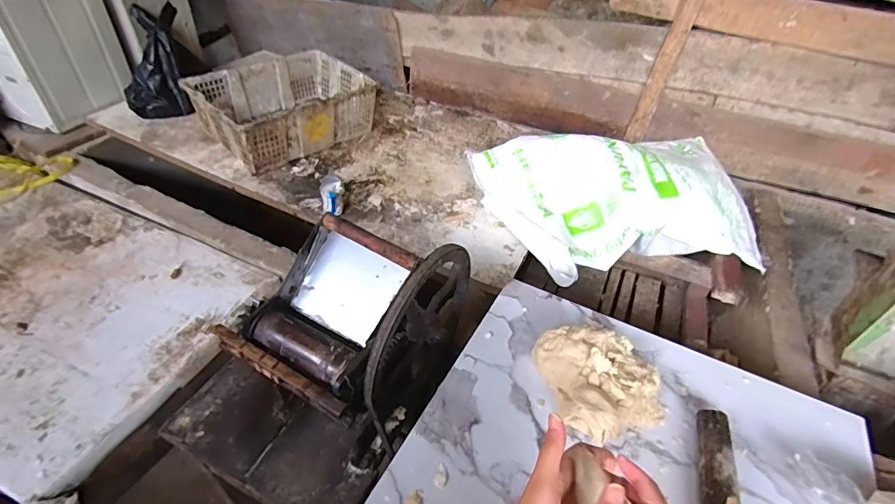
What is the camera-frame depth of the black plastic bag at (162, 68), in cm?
139.3
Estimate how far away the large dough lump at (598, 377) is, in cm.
56.9
